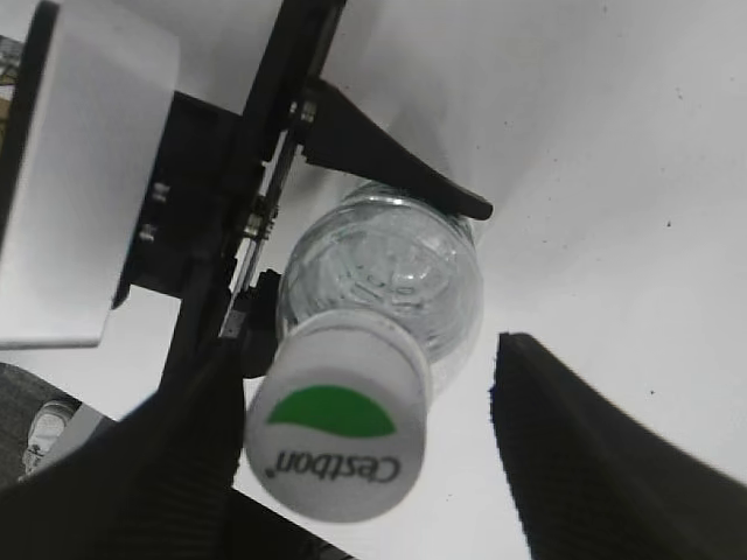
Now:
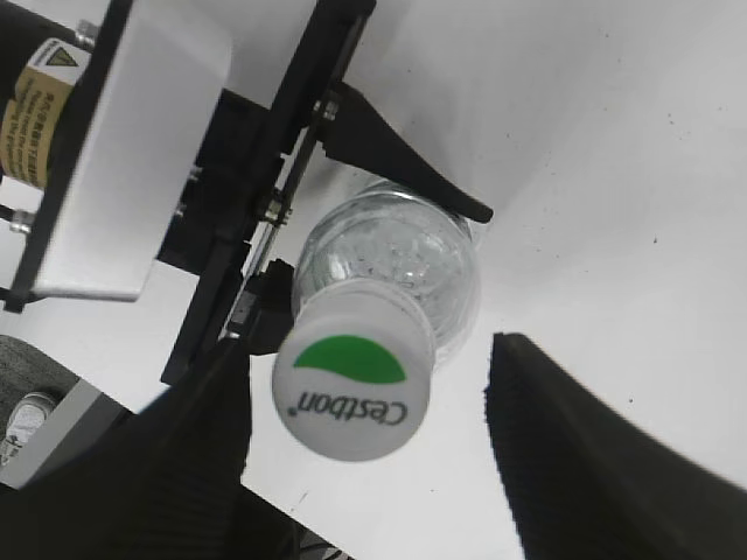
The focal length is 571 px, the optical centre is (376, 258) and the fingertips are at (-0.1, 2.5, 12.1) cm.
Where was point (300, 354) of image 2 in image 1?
[274, 408]
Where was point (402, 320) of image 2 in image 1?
[389, 358]
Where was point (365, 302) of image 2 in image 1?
[346, 342]
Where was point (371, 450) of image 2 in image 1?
[363, 512]
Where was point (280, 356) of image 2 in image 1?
[253, 411]
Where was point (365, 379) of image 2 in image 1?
[349, 434]
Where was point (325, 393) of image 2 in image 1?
[305, 451]
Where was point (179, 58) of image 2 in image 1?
[114, 74]
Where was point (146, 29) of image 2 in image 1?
[74, 43]
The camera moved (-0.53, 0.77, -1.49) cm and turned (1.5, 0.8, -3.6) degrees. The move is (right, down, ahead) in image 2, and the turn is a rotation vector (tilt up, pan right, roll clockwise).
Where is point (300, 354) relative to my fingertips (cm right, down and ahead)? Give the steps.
Match in image 1: (274, 408)
Lens distortion: small
With the camera's turn undone = (274, 408) rotated by (-1.5, -0.8, 3.6) degrees = (255, 417)
Parallax in y = 417 - 354 = 63 px
Pixels from centre = 417 - 258 = 159 px
Depth = (focal length * move down - pixels from centre * move ahead) / parallax = (571 * 0.77 - 159 * (-1.49)) / 63 = (439.67 - (-236.91)) / 63 = 676.58 / 63 = 10.7 cm
Right of the camera = (x - centre x) * depth / focal length = (300 - 376) * 10.7 / 571 = -1.4 cm
Down from the camera = (y - centre y) * depth / focal length = (354 - 258) * 10.7 / 571 = 1.8 cm
From the fingertips = (right, down, depth) - fingertips = (-1.4, 1.8, 10.7) - (-0.1, 2.5, 12.1) = (-1.3, -0.7, -1.4) cm
Between the fingers? maybe
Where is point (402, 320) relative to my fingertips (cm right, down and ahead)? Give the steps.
Match in image 1: (389, 358)
Lens distortion: small
With the camera's turn undone = (389, 358) rotated by (-1.5, -0.8, 3.6) degrees = (374, 374)
Parallax in y = 374 - 320 = 54 px
Pixels from centre = 374 - 258 = 116 px
Depth = (focal length * move down - pixels from centre * move ahead) / parallax = (571 * 0.77 - 116 * (-1.49)) / 54 = (439.67 - (-172.84)) / 54 = 612.51 / 54 = 11.3 cm
Right of the camera = (x - centre x) * depth / focal length = (402 - 376) * 11.3 / 571 = 0.5 cm
Down from the camera = (y - centre y) * depth / focal length = (320 - 258) * 11.3 / 571 = 1.2 cm
From the fingertips = (right, down, depth) - fingertips = (0.5, 1.2, 11.3) - (-0.1, 2.5, 12.1) = (0.6, -1.3, -0.8) cm
Between the fingers? maybe
